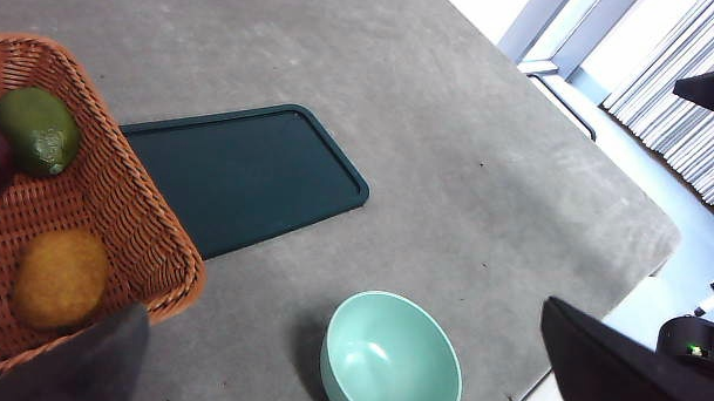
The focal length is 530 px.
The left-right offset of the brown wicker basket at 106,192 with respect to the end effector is twenty centimetres to the left.
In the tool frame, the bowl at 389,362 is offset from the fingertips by four centimetres to the right, twenty-four centimetres down and twenty-nine centimetres forward.
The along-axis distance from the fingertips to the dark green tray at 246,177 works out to forty-two centimetres.
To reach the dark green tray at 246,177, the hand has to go left.
